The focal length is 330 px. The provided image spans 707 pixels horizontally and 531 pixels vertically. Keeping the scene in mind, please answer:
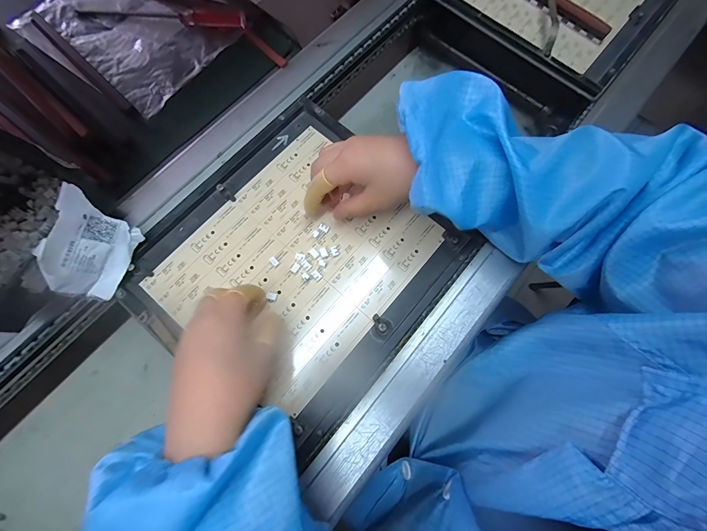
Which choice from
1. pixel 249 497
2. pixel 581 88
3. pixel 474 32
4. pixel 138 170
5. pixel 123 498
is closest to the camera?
pixel 123 498

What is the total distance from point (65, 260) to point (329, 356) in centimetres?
25.6

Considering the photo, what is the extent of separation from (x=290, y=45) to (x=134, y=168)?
0.246m

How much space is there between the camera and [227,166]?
378 millimetres

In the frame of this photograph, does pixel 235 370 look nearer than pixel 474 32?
Yes

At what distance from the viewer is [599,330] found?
0.831ft

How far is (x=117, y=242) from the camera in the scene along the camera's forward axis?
32.1cm

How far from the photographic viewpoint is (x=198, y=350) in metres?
0.241

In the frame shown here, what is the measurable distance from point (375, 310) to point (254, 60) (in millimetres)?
352

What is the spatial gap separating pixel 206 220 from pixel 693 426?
0.413 meters

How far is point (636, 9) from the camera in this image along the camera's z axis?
1.450 ft

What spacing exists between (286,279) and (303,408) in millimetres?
129

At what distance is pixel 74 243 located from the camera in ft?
0.972

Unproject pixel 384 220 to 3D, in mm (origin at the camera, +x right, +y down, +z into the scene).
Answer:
(35, -51, 370)

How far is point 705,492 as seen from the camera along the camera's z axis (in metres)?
0.155

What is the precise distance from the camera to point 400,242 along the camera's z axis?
0.363 m

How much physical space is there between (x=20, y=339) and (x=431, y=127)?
0.432m

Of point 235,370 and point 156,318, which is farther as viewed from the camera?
point 156,318

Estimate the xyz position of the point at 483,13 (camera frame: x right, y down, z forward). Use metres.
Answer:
(0.178, -0.346, 0.450)

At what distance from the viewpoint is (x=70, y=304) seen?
341mm

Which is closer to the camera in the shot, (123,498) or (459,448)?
(123,498)

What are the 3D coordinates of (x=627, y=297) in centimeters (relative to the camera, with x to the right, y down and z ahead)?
(23.0, 2.6, 27.5)

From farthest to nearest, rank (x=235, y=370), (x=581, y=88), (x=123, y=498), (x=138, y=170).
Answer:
(x=581, y=88)
(x=138, y=170)
(x=235, y=370)
(x=123, y=498)
